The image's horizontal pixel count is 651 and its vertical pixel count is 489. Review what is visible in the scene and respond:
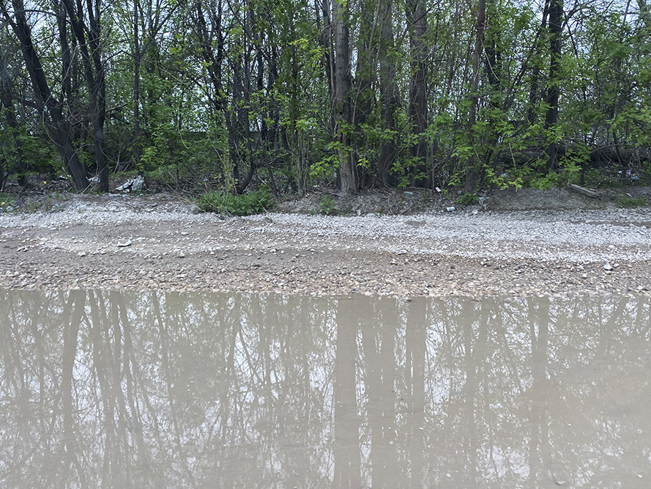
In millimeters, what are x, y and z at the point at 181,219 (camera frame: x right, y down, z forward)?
(-2925, -505, 10614)

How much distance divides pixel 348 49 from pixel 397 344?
7436 millimetres

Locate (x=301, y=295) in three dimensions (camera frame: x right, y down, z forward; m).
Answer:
(-0.33, 0.69, 7.09)

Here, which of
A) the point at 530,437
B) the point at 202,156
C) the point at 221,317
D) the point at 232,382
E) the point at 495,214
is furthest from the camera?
the point at 202,156

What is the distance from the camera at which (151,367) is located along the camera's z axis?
17.1ft

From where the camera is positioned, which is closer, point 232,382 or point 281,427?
point 281,427

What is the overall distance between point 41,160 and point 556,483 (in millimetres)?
14592

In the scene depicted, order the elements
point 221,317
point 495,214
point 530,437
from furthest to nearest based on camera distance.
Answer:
point 495,214 > point 221,317 > point 530,437

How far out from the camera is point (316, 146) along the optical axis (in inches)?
454

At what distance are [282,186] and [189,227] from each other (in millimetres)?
3010

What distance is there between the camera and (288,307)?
6741mm

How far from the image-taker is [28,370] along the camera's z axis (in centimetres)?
516

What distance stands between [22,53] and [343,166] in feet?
26.8

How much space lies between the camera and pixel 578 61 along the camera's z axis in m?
9.45

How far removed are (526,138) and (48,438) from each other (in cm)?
931

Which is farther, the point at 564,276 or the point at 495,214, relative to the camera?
the point at 495,214

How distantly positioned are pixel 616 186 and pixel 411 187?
4218 mm

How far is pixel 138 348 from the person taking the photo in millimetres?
5718

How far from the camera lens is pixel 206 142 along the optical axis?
39.7ft

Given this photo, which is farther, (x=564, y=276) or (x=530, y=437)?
(x=564, y=276)

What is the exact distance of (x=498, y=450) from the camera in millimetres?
3706

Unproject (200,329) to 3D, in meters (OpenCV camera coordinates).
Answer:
(-1.49, 1.01, 6.22)

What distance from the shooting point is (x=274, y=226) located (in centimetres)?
984
